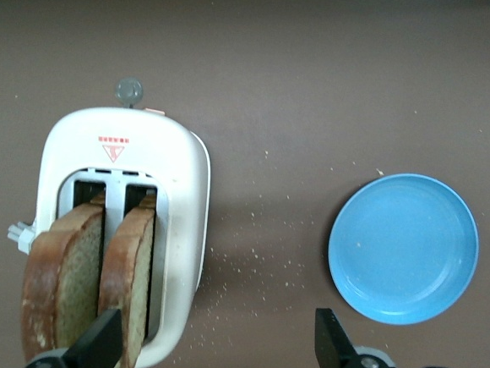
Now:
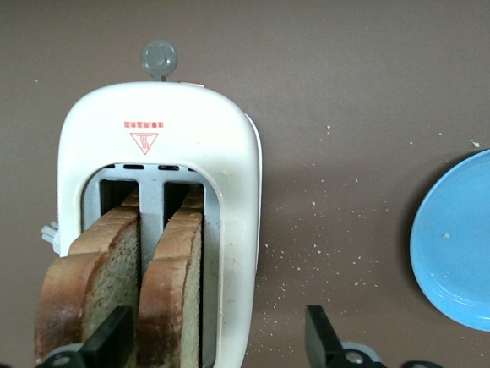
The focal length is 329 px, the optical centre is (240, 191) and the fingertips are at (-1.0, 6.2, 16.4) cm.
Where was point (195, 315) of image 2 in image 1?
[144, 288]
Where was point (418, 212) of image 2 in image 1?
[334, 224]
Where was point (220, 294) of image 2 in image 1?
[165, 274]
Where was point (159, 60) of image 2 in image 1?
[128, 92]
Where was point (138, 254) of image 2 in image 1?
[101, 241]
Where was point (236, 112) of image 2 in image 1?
[186, 135]
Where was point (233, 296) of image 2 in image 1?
[176, 275]
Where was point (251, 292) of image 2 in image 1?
[191, 274]
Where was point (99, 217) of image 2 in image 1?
[71, 209]
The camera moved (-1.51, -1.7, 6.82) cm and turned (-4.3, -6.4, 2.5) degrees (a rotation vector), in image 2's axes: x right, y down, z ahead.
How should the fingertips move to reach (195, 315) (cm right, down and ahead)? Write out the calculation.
Match in image 1: (144, 288)
Lens distortion: small
With the camera's turn undone = (144, 288) rotated by (4.3, 6.4, -2.5) degrees = (188, 263)
Shift in y = 263 - 315 = -52 px
Pixels from centre = 263 - 191 = 72 px
Depth = (focal length * move down - pixels from centre * move ahead) / shift = (329 * (-1.7) - 72 * 6.82) / (-52) = (-559.3 - 491.04) / (-52) = -1050.34 / (-52) = 20.2 cm
Right of the camera = (x - centre x) * depth / focal length = (195 - 240) * 20.2 / 329 = -2.8 cm
Down from the camera = (y - centre y) * depth / focal length = (315 - 191) * 20.2 / 329 = 7.6 cm
From the fingertips = (right, down, depth) - fingertips = (-2.8, 7.6, 20.2) - (-1.0, 6.2, 16.4) = (-1.8, 1.4, 3.8) cm
Would closing now pinch that exact spot? no
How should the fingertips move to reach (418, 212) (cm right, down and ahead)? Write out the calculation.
Match in image 1: (334, 224)
Lens distortion: small
With the camera's turn undone = (334, 224) rotated by (4.3, 6.4, -2.5) degrees = (376, 195)
Shift in x = 376 - 418 = -42 px
Pixels from centre = 376 - 240 = 136 px
Depth = (focal length * move right - pixels from centre * move ahead) / shift = (329 * (-1.51) - 136 * 6.82) / (-42) = (-496.79 - 927.52) / (-42) = -1424.31 / (-42) = 33.9 cm
Right of the camera ≈ 18.6 cm
Down from the camera ≈ 2.2 cm
From the fingertips = (right, down, depth) - fingertips = (18.6, 2.2, 33.9) - (-1.0, 6.2, 16.4) = (19.6, -4.0, 17.5) cm
Would closing now pinch that exact spot? no
